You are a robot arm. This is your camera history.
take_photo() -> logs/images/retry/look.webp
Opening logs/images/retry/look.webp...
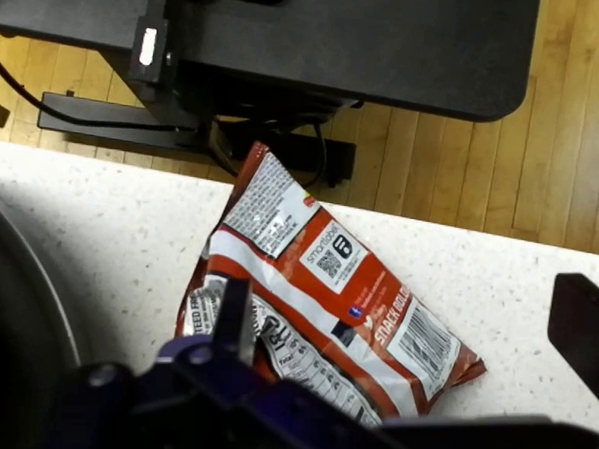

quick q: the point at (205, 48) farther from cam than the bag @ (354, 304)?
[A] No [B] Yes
[B]
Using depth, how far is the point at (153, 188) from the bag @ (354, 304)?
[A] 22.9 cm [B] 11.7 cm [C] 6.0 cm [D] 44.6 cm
[B]
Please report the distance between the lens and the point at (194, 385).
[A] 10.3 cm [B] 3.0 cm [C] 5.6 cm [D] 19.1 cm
[A]
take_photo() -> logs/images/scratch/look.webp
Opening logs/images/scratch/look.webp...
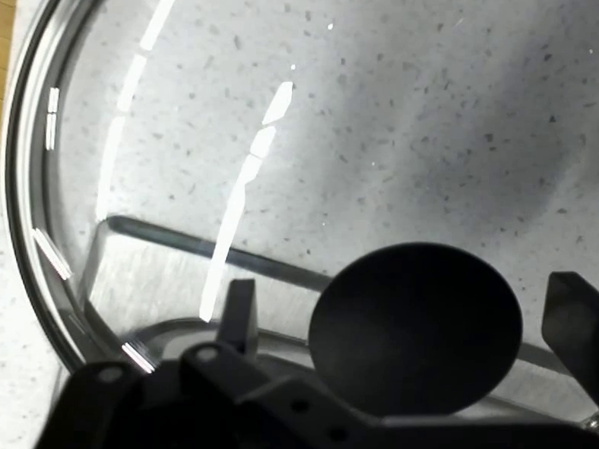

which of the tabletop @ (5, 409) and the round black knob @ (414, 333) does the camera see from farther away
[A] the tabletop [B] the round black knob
[A]
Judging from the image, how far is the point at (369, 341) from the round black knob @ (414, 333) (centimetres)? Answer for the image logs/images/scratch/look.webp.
1.2 cm.
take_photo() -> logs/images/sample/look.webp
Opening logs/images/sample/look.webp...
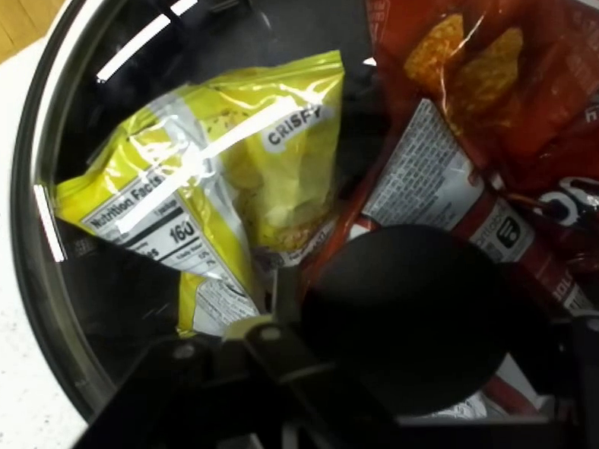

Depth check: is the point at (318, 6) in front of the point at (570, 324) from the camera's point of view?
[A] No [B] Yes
[A]
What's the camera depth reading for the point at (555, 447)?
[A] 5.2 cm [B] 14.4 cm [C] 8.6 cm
[C]
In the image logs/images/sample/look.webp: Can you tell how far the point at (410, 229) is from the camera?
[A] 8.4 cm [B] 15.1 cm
[B]
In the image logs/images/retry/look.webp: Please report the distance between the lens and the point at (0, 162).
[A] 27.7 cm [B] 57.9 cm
[A]
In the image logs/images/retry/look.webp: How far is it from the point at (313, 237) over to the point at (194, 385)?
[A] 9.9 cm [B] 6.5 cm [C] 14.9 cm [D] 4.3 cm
[C]
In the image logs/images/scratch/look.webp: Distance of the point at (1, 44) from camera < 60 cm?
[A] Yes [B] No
[B]
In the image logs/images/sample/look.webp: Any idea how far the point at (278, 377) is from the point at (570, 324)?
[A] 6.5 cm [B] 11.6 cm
[A]
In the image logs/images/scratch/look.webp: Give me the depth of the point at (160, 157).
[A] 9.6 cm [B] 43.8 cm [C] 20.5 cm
[C]
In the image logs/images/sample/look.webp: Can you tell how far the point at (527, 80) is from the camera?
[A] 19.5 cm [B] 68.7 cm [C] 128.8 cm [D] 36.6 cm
[A]
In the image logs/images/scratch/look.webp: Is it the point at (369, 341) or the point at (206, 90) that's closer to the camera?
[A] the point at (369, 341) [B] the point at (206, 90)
[A]
